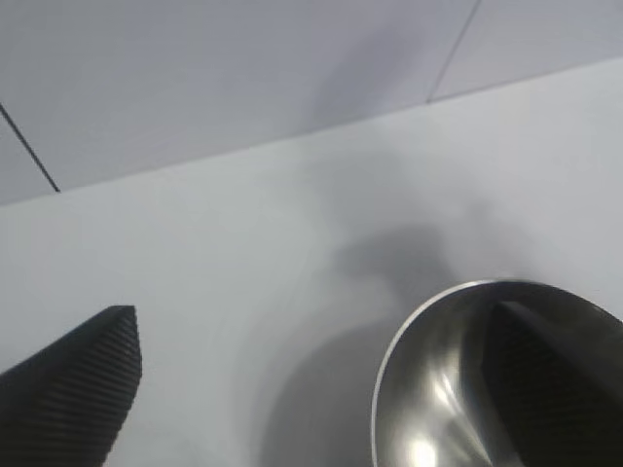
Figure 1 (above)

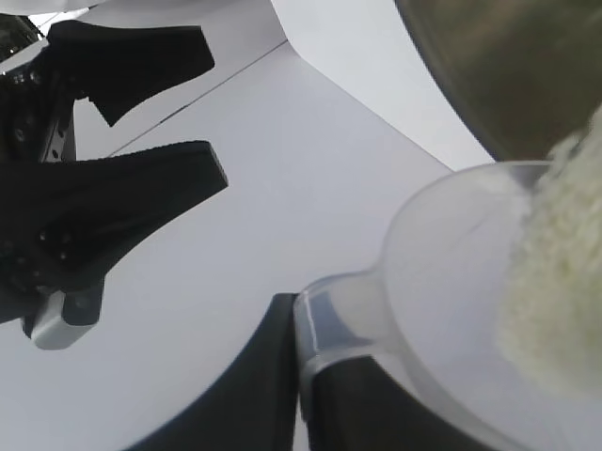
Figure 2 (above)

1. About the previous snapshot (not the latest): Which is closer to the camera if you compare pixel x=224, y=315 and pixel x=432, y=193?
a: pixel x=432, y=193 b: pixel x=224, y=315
b
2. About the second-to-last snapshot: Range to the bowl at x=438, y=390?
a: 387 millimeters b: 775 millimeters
a
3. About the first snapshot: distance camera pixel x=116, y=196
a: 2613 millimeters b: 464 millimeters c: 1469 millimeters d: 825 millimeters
b
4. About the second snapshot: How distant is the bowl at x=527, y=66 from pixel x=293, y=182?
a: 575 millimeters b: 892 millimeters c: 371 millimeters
c
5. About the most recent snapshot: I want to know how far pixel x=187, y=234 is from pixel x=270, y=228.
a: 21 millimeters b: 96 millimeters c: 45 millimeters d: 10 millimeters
b
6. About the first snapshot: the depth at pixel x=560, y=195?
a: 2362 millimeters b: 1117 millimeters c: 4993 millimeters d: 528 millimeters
d
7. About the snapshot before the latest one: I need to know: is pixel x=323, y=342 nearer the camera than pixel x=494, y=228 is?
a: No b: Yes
b
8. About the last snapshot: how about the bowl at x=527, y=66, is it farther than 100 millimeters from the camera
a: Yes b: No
a
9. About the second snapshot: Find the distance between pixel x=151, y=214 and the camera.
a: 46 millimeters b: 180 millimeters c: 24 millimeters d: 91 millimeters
b
